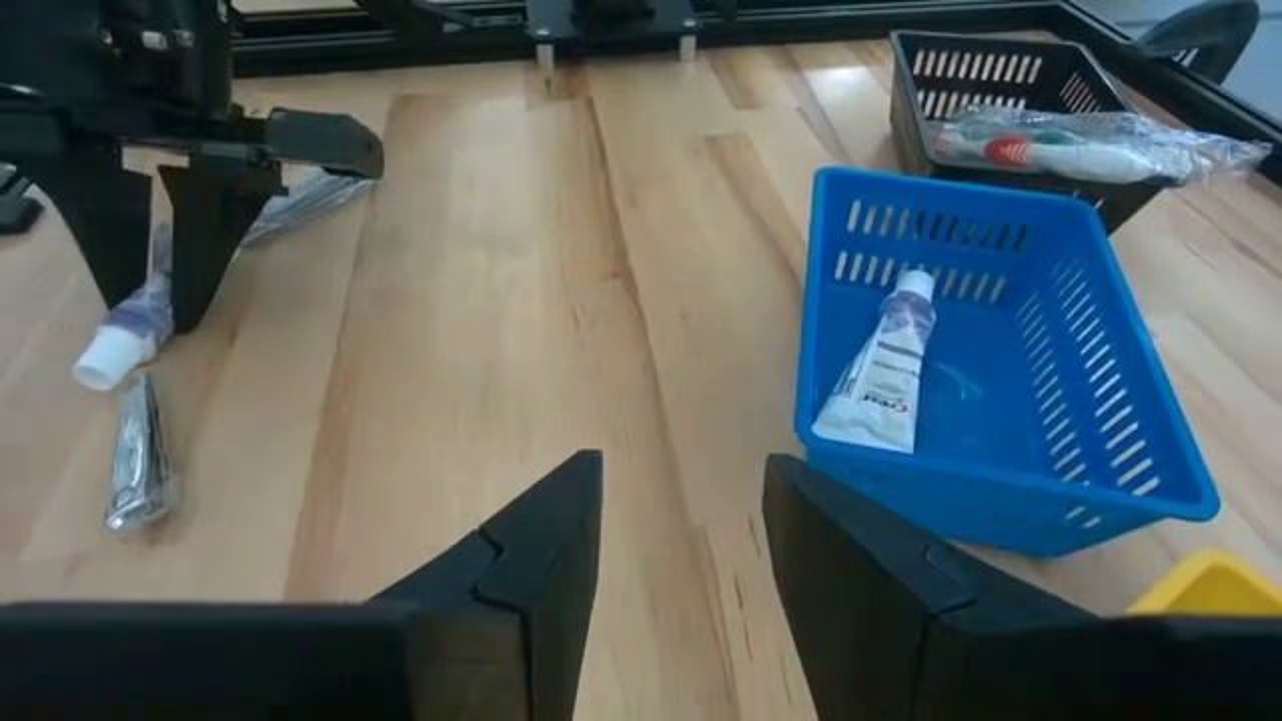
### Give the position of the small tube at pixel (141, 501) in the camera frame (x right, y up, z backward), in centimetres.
(-17.1, -4.7, -22.4)

